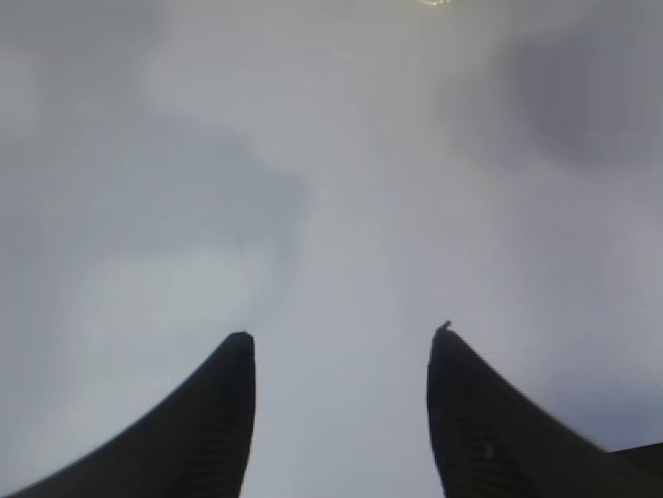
(1) Range to point <488, 420> in inches?
Solution: Roughly 3 inches.
(2) Give me the depth of point <481, 16>. Give it in inches.
Solution: Roughly 11 inches.
(3) Say the depth of point <197, 61>. Give it in inches.
Solution: Roughly 11 inches.
(4) Calculate the distance from point <377, 230> to point <197, 61>. Give it in inches.
Solution: Roughly 5 inches.
(5) what depth is point <377, 230> at
Give it in inches.
Solution: Roughly 11 inches.
(6) Checking: how far is point <488, 420> from point <574, 196> in inches?
Solution: Roughly 9 inches.
(7) how far away is point <574, 196> from the camera in this shot
Give it in inches.
Solution: Roughly 11 inches.
(8) What is the depth value of point <74, 160> in inches?
Solution: Roughly 11 inches.
